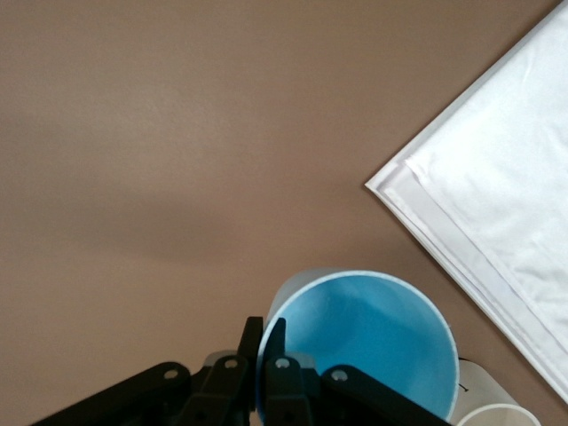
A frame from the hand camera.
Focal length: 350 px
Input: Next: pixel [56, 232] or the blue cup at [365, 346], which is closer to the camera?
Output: the blue cup at [365, 346]
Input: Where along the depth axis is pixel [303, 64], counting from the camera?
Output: 334 millimeters
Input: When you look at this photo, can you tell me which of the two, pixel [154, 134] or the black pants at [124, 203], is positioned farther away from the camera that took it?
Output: no black pants in view
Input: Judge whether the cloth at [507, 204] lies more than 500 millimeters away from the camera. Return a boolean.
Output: false
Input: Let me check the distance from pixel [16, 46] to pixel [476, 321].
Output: 550 millimeters
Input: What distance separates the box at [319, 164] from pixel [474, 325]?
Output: not in the image
